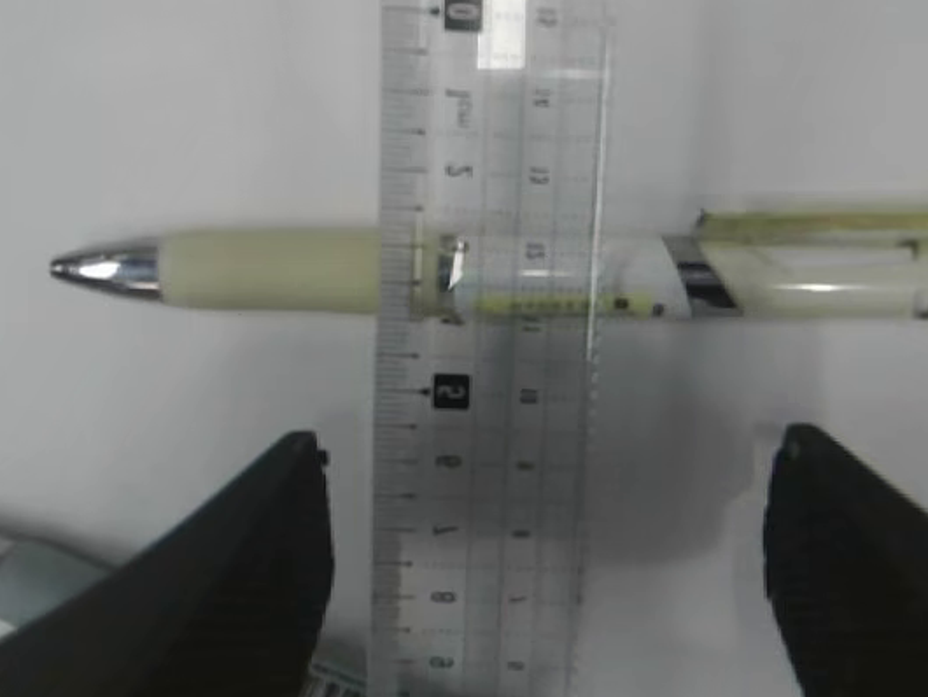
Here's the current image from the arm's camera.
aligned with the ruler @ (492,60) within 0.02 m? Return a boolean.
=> False
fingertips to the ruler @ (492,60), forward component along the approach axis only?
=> 0.014 m
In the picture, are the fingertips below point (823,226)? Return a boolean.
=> True
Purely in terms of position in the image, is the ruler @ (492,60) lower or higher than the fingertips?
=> Higher
